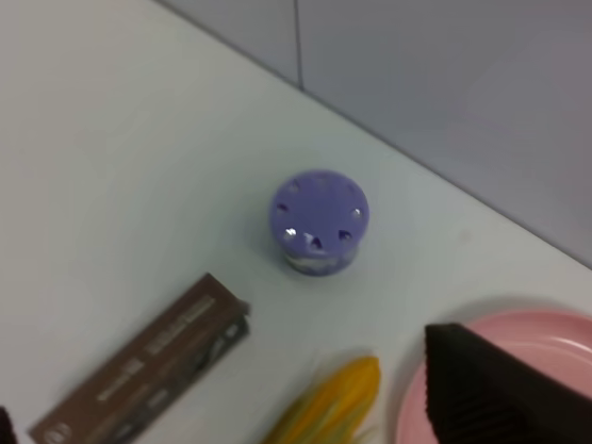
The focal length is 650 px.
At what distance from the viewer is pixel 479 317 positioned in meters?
0.506

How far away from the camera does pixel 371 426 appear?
47.1 cm

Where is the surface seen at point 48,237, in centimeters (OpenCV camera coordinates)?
(-21.4, 1.4, 57.2)

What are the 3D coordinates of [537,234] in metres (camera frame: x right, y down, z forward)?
(0.204, 0.011, 0.545)

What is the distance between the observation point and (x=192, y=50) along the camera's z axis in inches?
26.67

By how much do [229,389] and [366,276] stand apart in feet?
0.466

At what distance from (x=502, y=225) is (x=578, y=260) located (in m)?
0.067

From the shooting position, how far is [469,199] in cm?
56.3

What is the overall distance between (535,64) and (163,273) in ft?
1.076

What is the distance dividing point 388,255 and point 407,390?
4.56 inches

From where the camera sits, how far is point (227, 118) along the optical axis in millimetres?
628

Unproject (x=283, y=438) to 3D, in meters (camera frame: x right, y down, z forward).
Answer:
(-0.009, 0.153, 0.459)

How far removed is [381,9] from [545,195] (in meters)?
0.190

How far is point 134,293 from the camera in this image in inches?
21.25

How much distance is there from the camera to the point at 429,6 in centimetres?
44.4

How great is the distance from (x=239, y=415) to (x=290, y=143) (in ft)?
0.832

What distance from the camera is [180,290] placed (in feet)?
1.765

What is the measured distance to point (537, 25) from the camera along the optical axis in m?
0.397
